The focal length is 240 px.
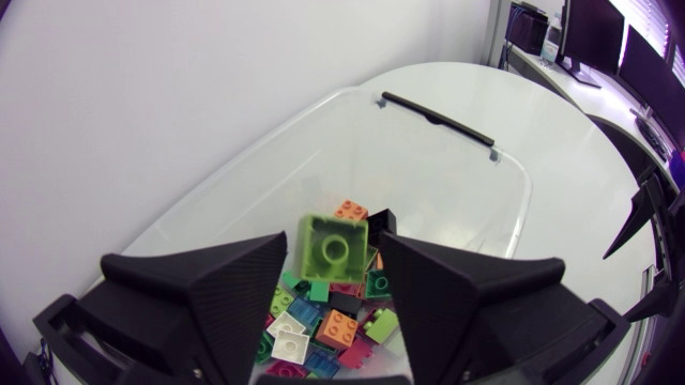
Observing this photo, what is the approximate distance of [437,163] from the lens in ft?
0.65

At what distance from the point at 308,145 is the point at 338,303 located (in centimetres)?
16.0

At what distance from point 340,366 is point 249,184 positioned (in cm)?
21.3

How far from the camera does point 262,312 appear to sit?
0.249 feet

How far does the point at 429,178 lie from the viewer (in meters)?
0.21

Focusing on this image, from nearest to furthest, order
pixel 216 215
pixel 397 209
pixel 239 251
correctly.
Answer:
pixel 239 251 → pixel 216 215 → pixel 397 209

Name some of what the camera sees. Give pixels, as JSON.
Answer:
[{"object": "lime brick", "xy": [334, 248]}]

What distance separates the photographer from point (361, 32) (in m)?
0.51

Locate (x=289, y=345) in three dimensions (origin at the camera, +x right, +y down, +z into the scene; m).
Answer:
(-0.042, 0.166, 0.190)

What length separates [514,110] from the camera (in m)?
0.48

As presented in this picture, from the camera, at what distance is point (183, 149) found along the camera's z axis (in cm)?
35.2

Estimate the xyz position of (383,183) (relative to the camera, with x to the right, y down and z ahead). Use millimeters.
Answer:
(56, 10, 263)

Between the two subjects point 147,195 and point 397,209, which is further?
point 147,195

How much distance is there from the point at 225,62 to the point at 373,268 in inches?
14.40

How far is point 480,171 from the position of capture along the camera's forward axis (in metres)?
0.17

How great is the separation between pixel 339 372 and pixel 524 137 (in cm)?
55.7

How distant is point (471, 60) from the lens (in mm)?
1111

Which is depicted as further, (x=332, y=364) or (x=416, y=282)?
(x=332, y=364)
